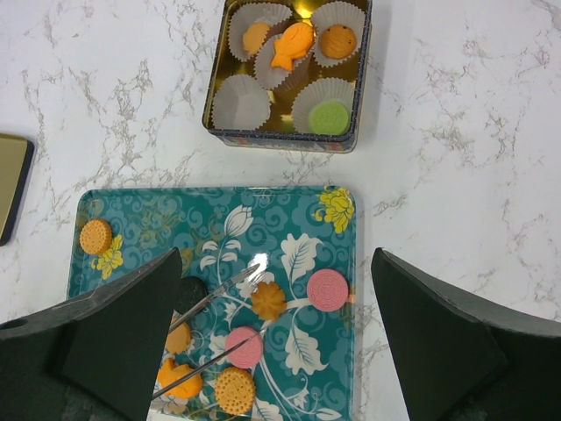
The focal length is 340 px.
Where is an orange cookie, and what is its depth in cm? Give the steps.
Pixel: (96, 236)
Endpoints: (95, 219), (95, 254)
Size in pixels = 254 − 219 = 35 px
Physical size ≈ 4.7 cm
Depth = focal length × physical size ÷ size in pixels = 340 × 4.7 ÷ 35 = 45.7 cm
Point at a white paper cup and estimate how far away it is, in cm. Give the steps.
Pixel: (240, 103)
Endpoints: (213, 102), (269, 102)
Size in pixels = 269 − 213 = 56 px
Physical size ≈ 6.8 cm
Depth = focal length × physical size ÷ size in pixels = 340 × 6.8 ÷ 56 = 41.3 cm
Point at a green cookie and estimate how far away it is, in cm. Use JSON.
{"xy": [328, 118], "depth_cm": 38.8}
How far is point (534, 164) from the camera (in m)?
0.336
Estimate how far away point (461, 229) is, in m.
0.347
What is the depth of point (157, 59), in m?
0.489
